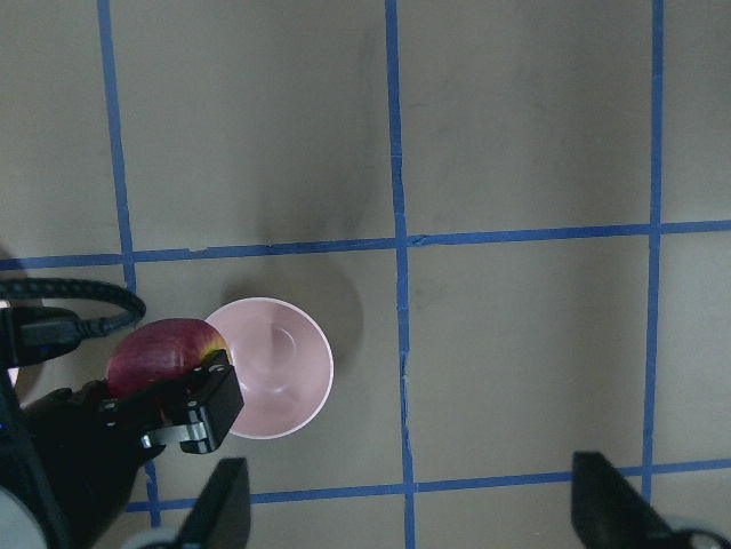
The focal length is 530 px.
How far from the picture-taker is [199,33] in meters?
0.443

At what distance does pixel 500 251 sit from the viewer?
0.481 metres

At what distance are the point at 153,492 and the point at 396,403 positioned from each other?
0.244 m

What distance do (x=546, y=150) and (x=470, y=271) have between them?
0.415 ft

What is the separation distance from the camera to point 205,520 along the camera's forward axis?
0.113 metres

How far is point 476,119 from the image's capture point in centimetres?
46.4

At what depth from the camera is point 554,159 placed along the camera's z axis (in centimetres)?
47.2

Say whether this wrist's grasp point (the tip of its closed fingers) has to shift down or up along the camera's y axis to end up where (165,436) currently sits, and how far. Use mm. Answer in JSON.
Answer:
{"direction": "down", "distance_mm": 27}

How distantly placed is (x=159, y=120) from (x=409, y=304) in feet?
0.885

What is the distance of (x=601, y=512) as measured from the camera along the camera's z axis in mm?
128

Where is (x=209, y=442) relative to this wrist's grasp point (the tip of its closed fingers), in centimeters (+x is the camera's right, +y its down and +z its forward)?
(-9.7, 3.1, 12.4)

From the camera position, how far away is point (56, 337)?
0.888ft

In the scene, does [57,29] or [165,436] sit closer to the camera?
[165,436]

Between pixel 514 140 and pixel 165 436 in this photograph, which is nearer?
pixel 165 436

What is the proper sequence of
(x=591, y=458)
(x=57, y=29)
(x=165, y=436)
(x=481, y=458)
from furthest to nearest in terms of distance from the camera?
(x=481, y=458)
(x=57, y=29)
(x=165, y=436)
(x=591, y=458)

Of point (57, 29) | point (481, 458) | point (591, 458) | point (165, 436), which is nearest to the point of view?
point (591, 458)

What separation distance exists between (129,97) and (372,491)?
1.367 ft

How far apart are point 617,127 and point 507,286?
6.70 inches

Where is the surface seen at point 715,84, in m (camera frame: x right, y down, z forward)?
(0.310, -0.171, 0.468)

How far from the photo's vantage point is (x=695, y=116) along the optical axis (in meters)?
0.472

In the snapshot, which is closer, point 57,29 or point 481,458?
point 57,29

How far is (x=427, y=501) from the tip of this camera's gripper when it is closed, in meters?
0.389

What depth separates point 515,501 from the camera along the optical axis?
51.6 centimetres

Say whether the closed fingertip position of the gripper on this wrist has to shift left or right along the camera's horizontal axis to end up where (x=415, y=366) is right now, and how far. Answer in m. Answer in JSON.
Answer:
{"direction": "right", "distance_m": 0.032}

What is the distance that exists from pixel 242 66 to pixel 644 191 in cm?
37.2

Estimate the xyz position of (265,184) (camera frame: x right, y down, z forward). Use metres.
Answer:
(-0.089, -0.080, 0.463)

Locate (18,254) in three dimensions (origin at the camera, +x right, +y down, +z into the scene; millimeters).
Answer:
(-304, -19, 461)
